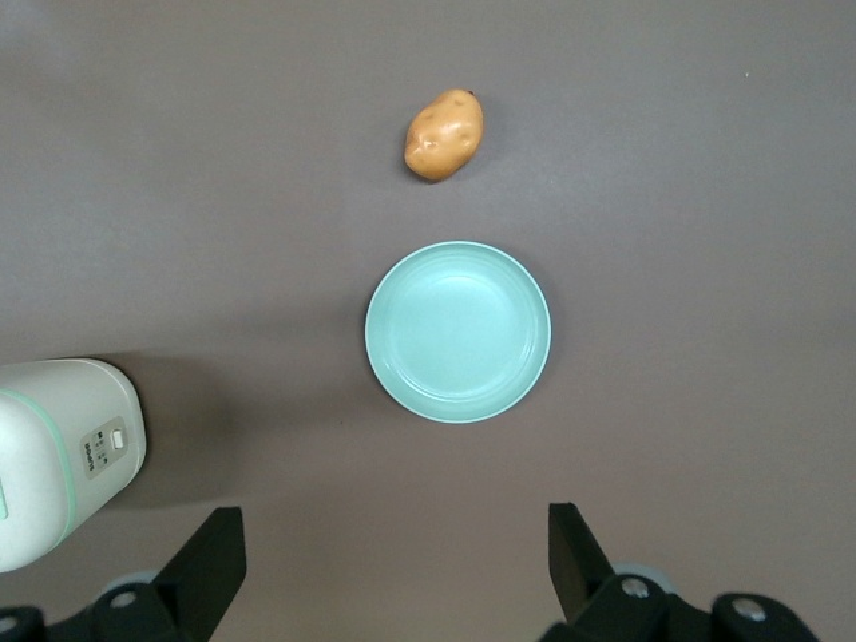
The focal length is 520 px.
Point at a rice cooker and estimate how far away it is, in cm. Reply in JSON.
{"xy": [66, 460], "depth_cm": 45.1}
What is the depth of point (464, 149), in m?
0.506
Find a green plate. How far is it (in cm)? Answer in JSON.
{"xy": [459, 332], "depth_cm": 56.9}
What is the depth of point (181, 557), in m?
0.111
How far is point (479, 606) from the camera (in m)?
0.633
